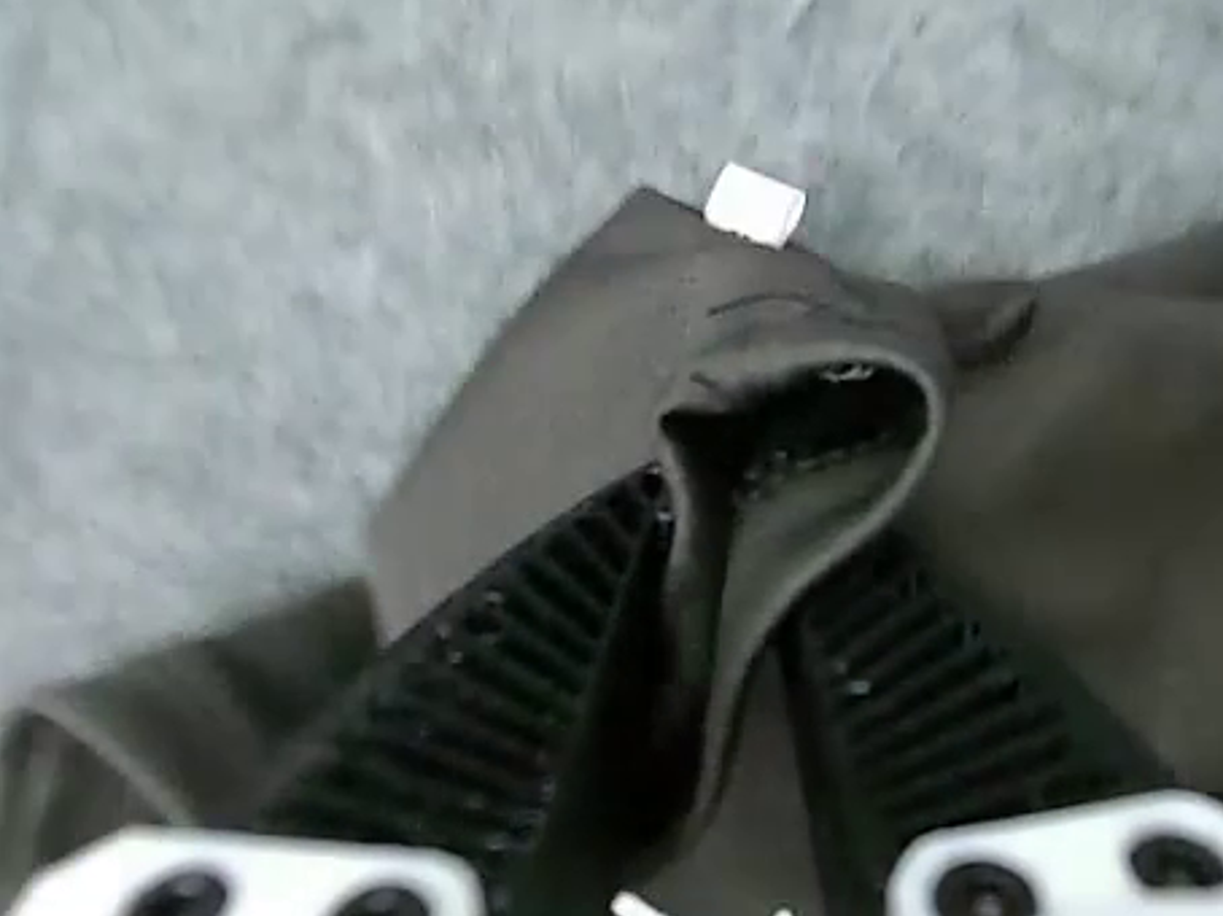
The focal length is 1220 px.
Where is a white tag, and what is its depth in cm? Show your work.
Position in the image: (750, 203)
Edge pixels: (711, 190), (796, 224)
Size in pixels = √((796 − 711)² + (224 − 190)²) = 92 px
Physical size ≈ 1.4 cm
Depth = focal length × physical size ÷ size in pixels = 1220 × 1.4 ÷ 92 = 18.6 cm
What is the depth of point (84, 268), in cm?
19.2
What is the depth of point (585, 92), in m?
0.206
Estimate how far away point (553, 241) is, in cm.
19.8
